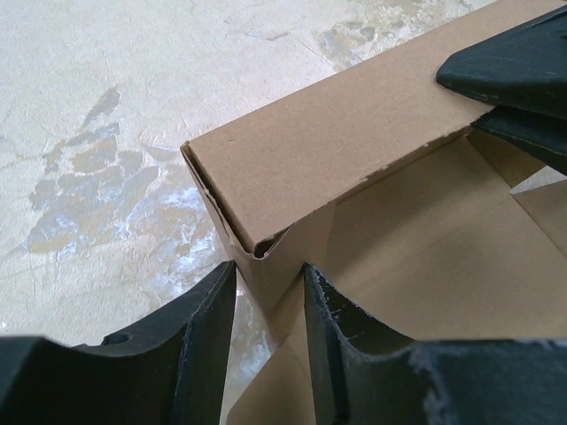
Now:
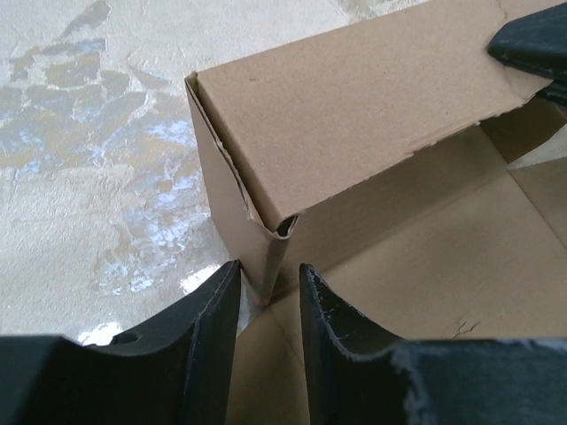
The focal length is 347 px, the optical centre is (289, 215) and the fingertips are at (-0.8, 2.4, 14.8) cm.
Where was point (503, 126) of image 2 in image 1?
[502, 154]
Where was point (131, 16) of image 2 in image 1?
[138, 98]
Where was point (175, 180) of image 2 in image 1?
[192, 243]
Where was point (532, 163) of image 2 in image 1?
[535, 186]
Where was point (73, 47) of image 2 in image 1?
[93, 135]
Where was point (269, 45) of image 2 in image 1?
[263, 103]
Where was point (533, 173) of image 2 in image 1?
[537, 195]
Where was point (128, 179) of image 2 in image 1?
[152, 247]
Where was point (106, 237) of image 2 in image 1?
[138, 303]
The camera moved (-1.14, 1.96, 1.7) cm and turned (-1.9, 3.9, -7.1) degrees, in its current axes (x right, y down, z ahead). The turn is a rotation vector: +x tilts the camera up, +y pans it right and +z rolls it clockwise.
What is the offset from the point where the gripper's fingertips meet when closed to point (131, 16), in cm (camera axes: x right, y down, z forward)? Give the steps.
Same point in image 1: (138, 98)
Lens distortion: small
Corrected for the turn = (138, 98) rotated by (1.9, -3.9, 7.1) degrees = (124, 61)
Shift in y = 61 - 16 = 45 px
Pixels from centre = 61 - 215 = -154 px
Depth = (focal length * move down - pixels from centre * move ahead) / shift = (347 * 1.96 - (-154) * 1.7) / 45 = (680.12 - (-261.8)) / 45 = 941.92 / 45 = 20.9 cm
Right of the camera ≈ -9.7 cm
Down from the camera ≈ -12.2 cm
From the fingertips = (right, down, depth) - fingertips = (-9.7, -12.2, 20.9) - (-0.8, 2.4, 14.8) = (-8.9, -14.6, 6.1) cm
Between the fingers? no
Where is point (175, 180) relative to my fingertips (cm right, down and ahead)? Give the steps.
Same point in image 1: (192, 243)
Lens distortion: small
Corrected for the turn = (192, 243) rotated by (1.9, -3.9, 7.1) degrees = (164, 218)
Shift in y = 218 - 180 = 38 px
Pixels from centre = 218 - 215 = 3 px
Depth = (focal length * move down - pixels from centre * move ahead) / shift = (347 * 1.96 - 3 * 1.7) / 38 = (680.12 - 5.1) / 38 = 675.02 / 38 = 17.8 cm
Right of the camera = (x - centre x) * depth / focal length = (175 - 289) * 17.8 / 347 = -5.8 cm
Down from the camera = (y - centre y) * depth / focal length = (180 - 215) * 17.8 / 347 = -1.8 cm
From the fingertips = (right, down, depth) - fingertips = (-5.8, -1.8, 17.8) - (-0.8, 2.4, 14.8) = (-5.0, -4.2, 3.0) cm
Between the fingers? no
